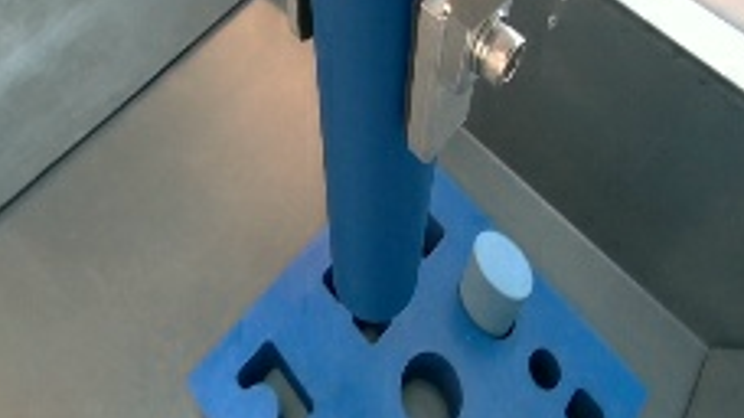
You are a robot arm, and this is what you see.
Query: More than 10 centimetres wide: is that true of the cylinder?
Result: No
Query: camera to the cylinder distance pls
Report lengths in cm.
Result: Roughly 33.2 centimetres
